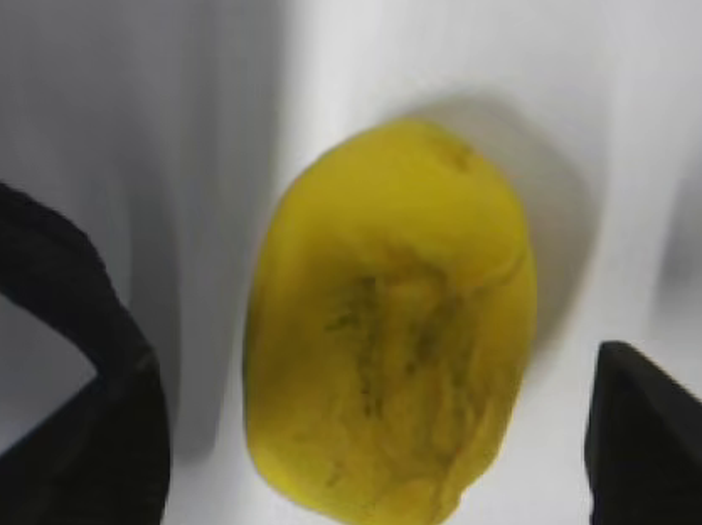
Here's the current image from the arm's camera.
What is the maximum extent of the lemon, in millimetres? Digits only.
=> 64
How far is the lemon from me, looking through this camera, in millimetres? Digits only.
=> 117
84 mm of clearance, enough for the lemon?
=> yes
